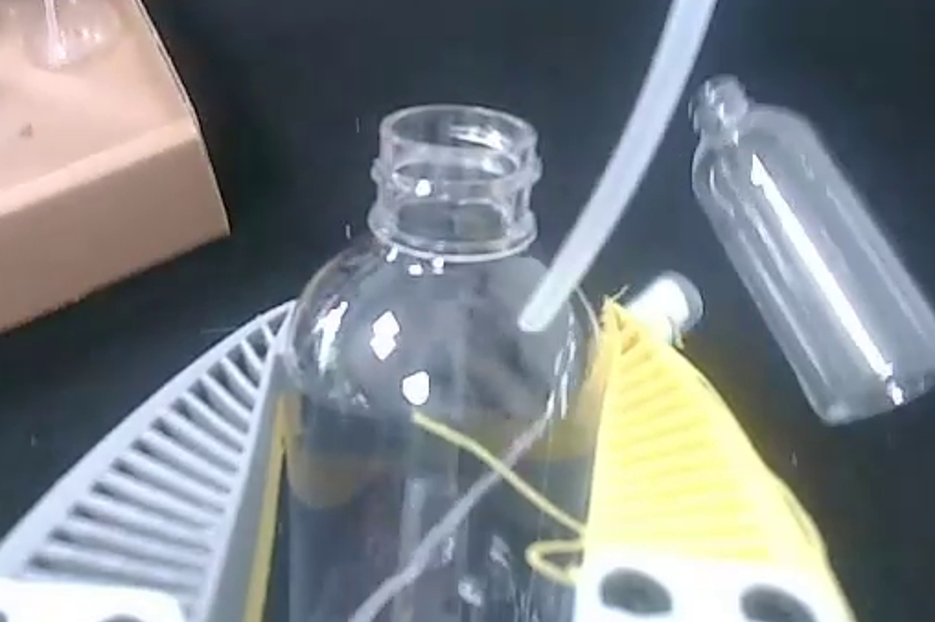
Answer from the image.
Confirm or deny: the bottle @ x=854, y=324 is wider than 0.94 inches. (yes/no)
yes
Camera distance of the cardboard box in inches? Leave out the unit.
9.7
